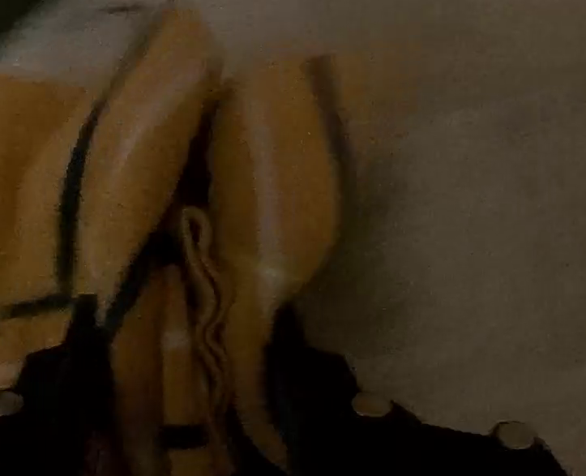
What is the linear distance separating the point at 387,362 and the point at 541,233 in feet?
0.20

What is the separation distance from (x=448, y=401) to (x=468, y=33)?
125 millimetres

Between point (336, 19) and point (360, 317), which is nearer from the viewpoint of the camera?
point (360, 317)

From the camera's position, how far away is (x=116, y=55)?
10.76 inches

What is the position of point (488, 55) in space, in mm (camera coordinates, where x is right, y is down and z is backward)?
(73, -61, -161)

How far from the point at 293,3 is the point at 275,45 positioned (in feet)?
0.08

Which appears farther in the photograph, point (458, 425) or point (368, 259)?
point (368, 259)

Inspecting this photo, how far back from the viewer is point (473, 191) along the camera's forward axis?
0.15 metres

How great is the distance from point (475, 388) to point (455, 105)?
0.09 meters

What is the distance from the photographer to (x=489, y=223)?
15.0 centimetres

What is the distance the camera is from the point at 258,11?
0.22m

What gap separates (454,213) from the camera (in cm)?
15.6

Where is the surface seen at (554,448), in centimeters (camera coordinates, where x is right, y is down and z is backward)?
(7.8, 6.1, -12.1)

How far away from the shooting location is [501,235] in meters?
0.15

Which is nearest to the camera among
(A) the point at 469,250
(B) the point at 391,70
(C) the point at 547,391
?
(C) the point at 547,391

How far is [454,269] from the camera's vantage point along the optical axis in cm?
15.2

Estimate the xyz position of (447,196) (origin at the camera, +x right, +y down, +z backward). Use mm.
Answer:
(51, -12, -159)

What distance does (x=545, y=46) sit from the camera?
15.0 centimetres

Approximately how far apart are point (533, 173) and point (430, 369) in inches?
2.67

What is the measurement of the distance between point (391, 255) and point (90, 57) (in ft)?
0.79

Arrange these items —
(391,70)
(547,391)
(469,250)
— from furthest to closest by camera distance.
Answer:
(391,70) → (469,250) → (547,391)

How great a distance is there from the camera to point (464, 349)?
5.66 inches

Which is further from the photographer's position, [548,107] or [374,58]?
[374,58]
